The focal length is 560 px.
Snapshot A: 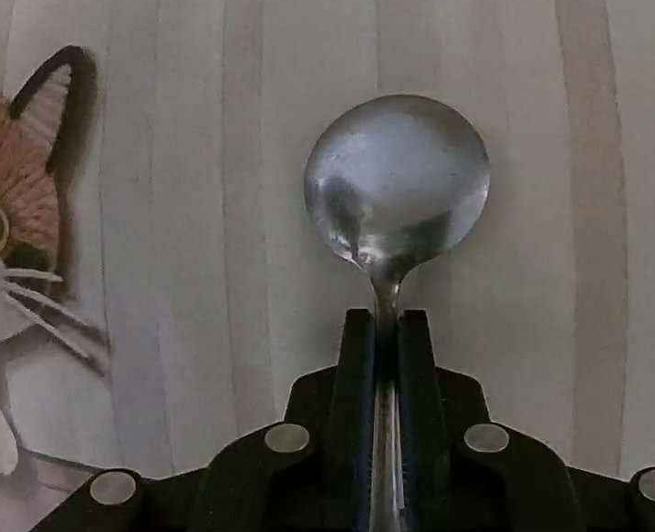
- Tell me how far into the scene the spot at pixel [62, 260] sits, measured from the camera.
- 14.2 centimeters
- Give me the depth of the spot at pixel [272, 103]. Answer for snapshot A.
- 12.4 centimeters
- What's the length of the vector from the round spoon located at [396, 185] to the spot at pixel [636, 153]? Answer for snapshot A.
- 5.2 centimeters
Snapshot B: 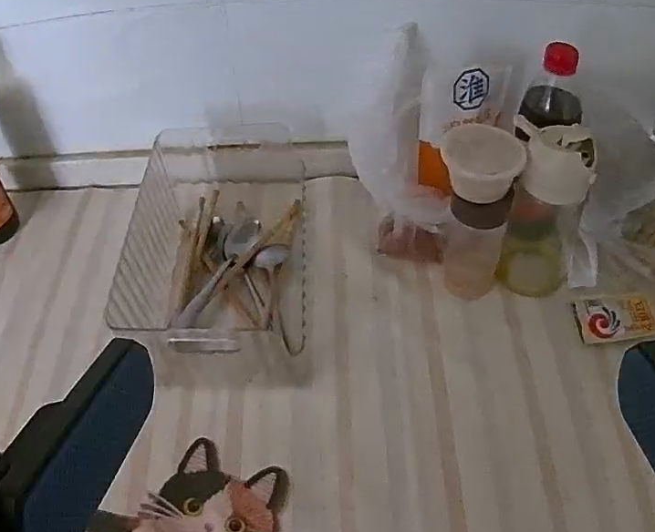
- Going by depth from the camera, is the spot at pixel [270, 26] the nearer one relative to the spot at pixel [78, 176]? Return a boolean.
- True
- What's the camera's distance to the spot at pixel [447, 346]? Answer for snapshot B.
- 52.5 centimeters
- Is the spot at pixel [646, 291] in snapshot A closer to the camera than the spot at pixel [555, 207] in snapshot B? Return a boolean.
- True
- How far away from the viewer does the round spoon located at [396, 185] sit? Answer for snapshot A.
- 11.2 centimeters
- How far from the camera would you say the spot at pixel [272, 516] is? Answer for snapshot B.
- 42.9 centimeters
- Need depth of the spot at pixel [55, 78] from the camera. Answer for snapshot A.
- 14.0 centimeters
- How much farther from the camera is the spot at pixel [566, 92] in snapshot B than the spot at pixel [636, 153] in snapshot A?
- 36.6 centimeters
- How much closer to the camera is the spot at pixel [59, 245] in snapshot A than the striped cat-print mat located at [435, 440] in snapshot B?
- 32.3 centimeters
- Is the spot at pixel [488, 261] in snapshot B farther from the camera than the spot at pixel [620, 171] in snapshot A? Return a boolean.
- True
